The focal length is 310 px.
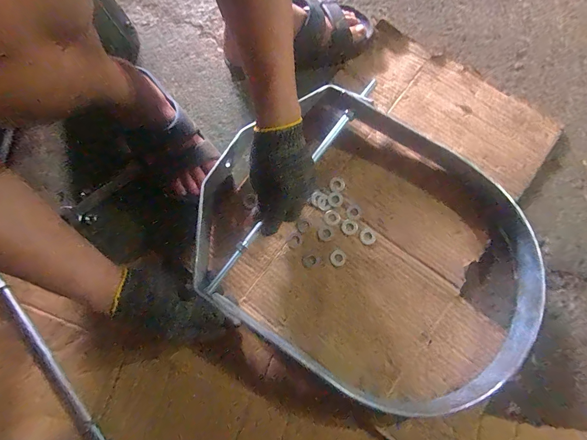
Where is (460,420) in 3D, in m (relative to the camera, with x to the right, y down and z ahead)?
(0.236, 0.284, 0.438)

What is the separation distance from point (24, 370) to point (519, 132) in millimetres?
874

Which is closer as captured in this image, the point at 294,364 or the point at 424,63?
the point at 294,364

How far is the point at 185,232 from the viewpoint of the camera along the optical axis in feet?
1.644

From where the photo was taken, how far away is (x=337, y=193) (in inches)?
19.95

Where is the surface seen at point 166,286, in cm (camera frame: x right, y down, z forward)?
(-19.9, 10.3, 48.3)

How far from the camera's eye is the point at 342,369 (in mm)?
450

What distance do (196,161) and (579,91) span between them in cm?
67.9

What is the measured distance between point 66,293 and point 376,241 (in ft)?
1.356

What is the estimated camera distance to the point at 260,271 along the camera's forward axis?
48.5cm

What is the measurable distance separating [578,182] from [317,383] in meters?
0.533

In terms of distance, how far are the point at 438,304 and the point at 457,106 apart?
1.105 feet

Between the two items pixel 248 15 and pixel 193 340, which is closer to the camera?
pixel 248 15

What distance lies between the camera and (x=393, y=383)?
0.445 m

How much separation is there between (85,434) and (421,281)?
52.6 cm

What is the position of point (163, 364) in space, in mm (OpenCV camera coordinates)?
(-195, 216, 462)

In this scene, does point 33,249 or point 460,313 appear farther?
point 460,313

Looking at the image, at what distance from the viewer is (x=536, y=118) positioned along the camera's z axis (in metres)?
0.532

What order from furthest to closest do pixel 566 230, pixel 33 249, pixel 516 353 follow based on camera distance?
pixel 566 230 → pixel 516 353 → pixel 33 249

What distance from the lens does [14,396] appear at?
17.57 inches

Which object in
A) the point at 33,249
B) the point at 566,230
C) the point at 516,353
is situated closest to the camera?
the point at 33,249

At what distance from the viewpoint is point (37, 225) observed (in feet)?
1.077

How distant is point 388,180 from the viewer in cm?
51.0
